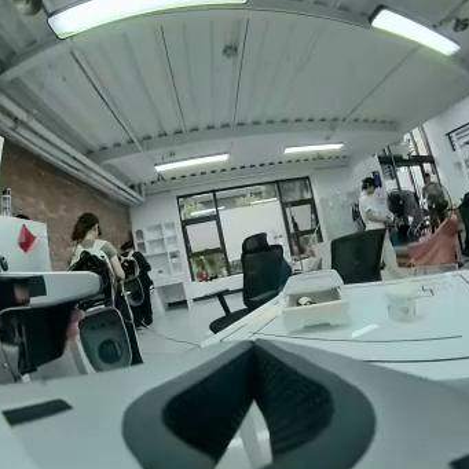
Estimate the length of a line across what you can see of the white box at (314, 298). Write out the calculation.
True size ≈ 19.6 cm
Opposite edges: (284, 303), (344, 295)
Size in pixels = √((344 - 284)² + (303 - 295)²) = 61 px
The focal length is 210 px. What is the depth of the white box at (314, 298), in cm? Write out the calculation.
Distance = focal length × true size / size in pixels = 210 × 19.6 / 61 = 67.5 cm
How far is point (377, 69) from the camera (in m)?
1.940
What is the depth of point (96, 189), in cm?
304.7
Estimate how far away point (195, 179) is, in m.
4.274
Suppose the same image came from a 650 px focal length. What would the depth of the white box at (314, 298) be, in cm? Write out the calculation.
Distance = focal length × true size / size in pixels = 650 × 19.6 / 61 = 208.9 cm
